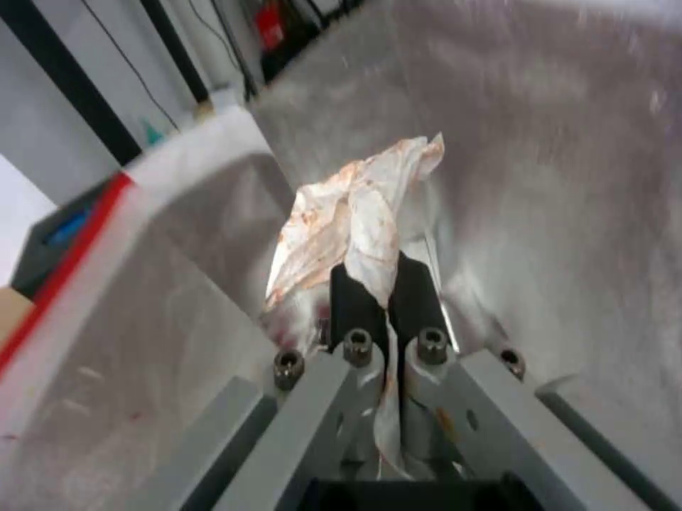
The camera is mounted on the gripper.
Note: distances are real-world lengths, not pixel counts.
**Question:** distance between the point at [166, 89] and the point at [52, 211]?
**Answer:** 597 millimetres.

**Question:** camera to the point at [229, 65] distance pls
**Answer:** 1801 millimetres.

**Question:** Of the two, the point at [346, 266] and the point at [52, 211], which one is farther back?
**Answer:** The point at [52, 211].

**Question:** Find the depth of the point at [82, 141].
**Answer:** 801 millimetres.

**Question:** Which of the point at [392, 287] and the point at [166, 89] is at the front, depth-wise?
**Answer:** The point at [392, 287].

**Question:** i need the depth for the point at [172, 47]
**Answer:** 1188 millimetres.

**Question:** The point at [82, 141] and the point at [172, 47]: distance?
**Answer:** 516 millimetres.

